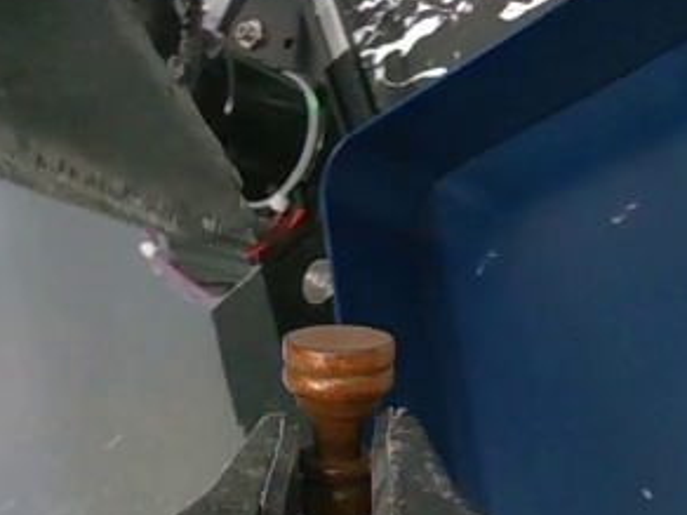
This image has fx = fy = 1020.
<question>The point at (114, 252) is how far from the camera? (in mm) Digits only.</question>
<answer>589</answer>
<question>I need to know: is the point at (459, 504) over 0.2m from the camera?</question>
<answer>No</answer>
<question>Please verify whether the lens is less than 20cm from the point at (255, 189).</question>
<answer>No</answer>
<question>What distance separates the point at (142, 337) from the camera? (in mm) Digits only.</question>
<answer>551</answer>
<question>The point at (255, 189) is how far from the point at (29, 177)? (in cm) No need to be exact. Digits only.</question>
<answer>31</answer>
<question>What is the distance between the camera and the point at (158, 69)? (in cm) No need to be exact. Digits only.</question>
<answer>18</answer>
